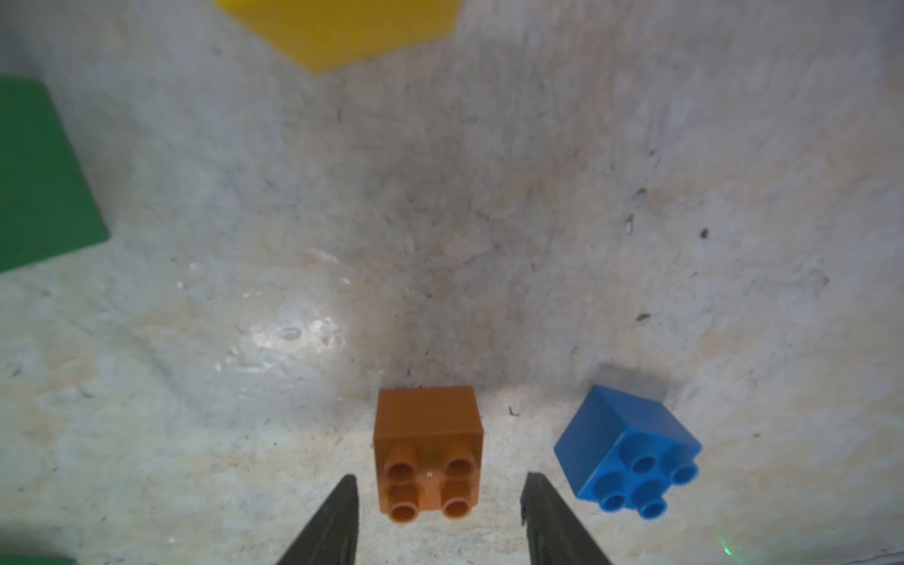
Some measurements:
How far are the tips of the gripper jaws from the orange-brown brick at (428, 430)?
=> 1.8 centimeters
